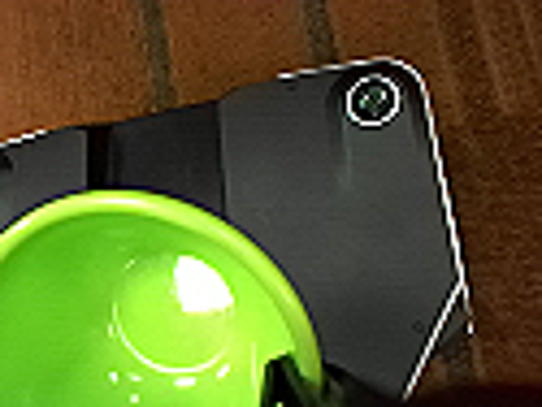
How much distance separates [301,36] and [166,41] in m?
0.277

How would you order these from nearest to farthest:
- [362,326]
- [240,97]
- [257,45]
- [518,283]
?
[362,326]
[240,97]
[518,283]
[257,45]

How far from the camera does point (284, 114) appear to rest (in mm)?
447

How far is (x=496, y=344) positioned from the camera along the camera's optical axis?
0.657 m

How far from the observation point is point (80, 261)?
151mm

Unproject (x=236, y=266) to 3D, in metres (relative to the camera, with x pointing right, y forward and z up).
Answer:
(-0.013, 0.144, -0.023)

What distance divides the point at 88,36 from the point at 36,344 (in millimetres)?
867

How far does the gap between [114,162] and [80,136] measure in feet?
0.184

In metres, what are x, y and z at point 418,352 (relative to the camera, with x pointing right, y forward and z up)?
(0.142, 0.388, -0.145)

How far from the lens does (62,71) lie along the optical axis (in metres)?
0.846

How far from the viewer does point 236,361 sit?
15.8cm

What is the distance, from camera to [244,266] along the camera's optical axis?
0.430ft

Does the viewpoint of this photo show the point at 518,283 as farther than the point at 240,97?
Yes

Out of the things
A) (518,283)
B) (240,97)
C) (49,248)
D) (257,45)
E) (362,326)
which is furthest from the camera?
(257,45)

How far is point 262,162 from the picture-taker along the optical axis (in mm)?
447

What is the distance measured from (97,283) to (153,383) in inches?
1.86

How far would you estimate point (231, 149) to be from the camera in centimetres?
45.6

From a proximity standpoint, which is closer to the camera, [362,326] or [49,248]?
[49,248]

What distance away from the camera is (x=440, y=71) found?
690mm

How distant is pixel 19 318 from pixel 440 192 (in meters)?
0.372

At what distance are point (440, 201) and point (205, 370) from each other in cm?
31.6

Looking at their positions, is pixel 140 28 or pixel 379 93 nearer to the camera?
pixel 379 93

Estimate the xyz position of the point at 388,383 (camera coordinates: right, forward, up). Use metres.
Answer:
(0.112, 0.384, -0.173)
